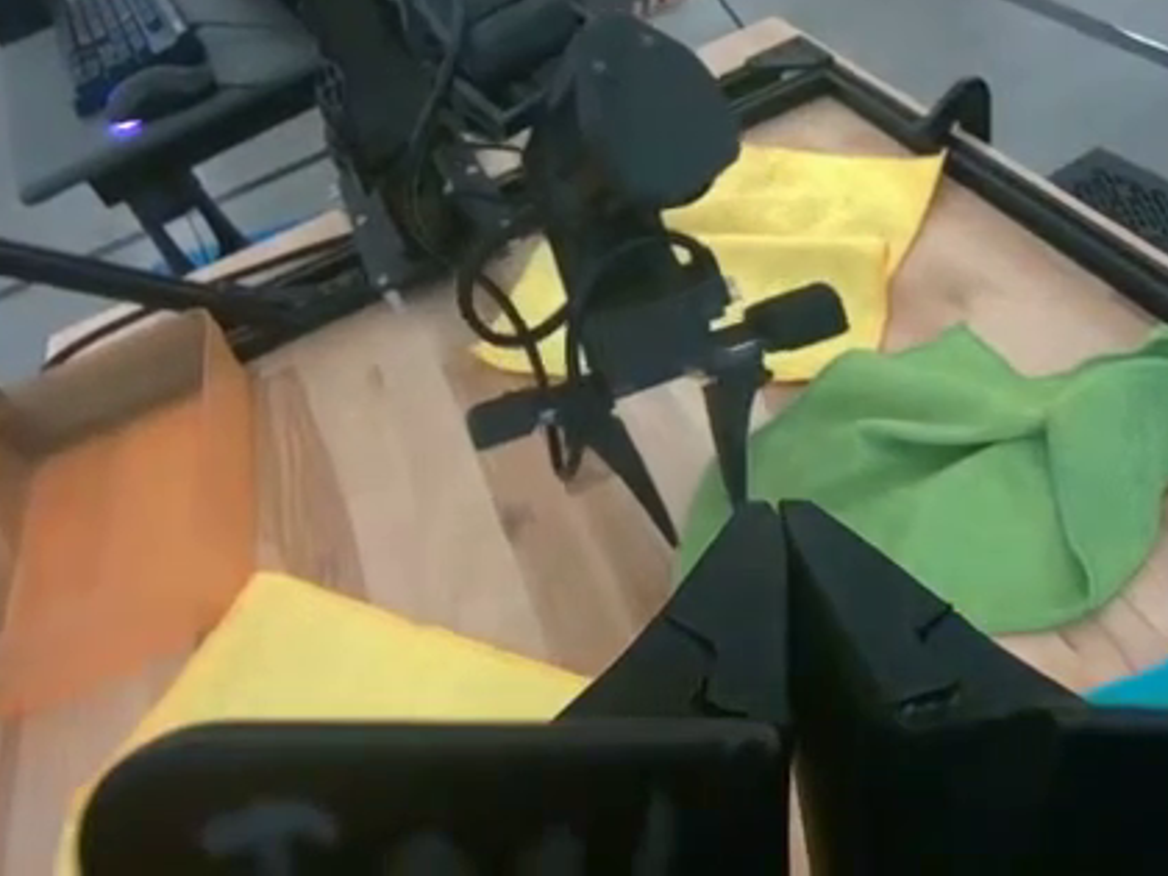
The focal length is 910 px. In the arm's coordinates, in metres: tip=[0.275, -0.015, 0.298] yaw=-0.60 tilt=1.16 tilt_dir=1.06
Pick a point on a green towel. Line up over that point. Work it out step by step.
Green towel: pixel (994, 471)
Where the gripper would land: below the picture
Offset right in the picture ≈ 0.092 m
Offset up in the picture ≈ 0.231 m
Picture right, in the arm's axes = (cos(yaw), sin(yaw)) = (cos(-0.60), sin(-0.60)) = (0.825, -0.565)
Picture up, in the arm's axes = (-sin(yaw), cos(yaw)) = (0.565, 0.825)
Move = offset right × picture right + offset up × picture up = 0.092 × (0.825, -0.565) + 0.231 × (0.565, 0.825) = (0.206, 0.139) m
Target = tip + move = (0.275, -0.015) + (0.206, 0.139) = (0.481, 0.124) m
Distance to move = √(0.206² + 0.139²) = 0.249 m
Lined up already (within 0.02 m)? 0.249 ≥ 0.02, so no
